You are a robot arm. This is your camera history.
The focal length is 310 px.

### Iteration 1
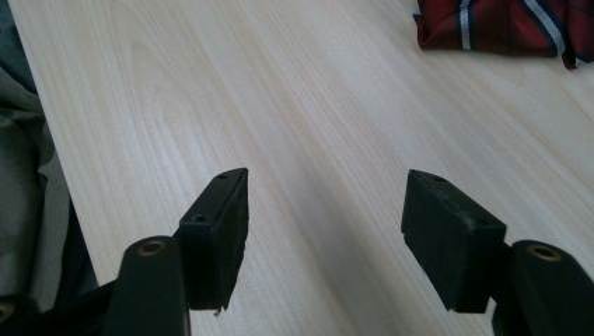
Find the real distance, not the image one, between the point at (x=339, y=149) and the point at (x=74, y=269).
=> Roughly 23.3 cm.

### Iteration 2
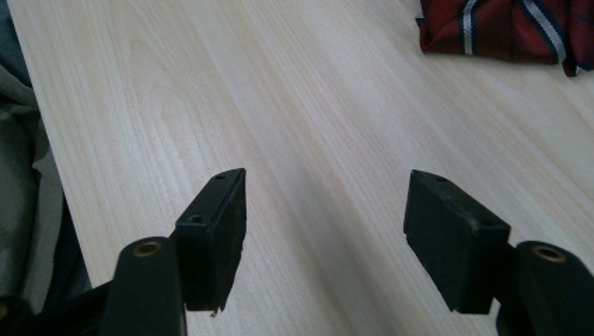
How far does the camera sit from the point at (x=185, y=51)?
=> Roughly 18.1 cm.
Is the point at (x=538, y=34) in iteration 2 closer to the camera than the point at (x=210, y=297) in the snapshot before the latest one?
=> No.
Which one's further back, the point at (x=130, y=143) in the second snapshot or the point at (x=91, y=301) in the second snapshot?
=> The point at (x=130, y=143) in the second snapshot.
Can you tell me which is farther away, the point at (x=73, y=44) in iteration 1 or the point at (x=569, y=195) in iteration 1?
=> The point at (x=73, y=44) in iteration 1.
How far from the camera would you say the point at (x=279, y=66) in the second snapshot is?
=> Roughly 17.1 cm.
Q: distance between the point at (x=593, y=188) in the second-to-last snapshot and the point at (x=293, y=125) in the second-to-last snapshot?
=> Roughly 14.1 cm.
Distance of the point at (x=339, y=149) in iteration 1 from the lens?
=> Roughly 15.6 cm.
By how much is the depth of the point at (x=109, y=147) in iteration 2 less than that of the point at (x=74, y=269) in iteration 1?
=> 6.9 cm.
